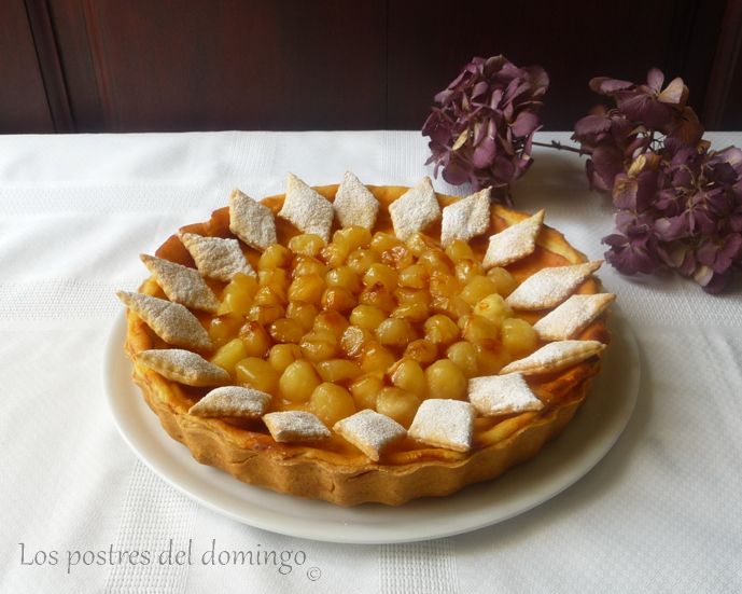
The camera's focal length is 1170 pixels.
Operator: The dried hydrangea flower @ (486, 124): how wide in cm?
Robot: approx. 8.9 centimetres
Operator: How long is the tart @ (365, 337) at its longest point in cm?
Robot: approx. 25.8 centimetres
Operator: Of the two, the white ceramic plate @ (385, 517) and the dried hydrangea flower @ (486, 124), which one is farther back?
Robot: the dried hydrangea flower
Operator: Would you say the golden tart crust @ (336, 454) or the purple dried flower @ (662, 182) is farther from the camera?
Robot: the purple dried flower
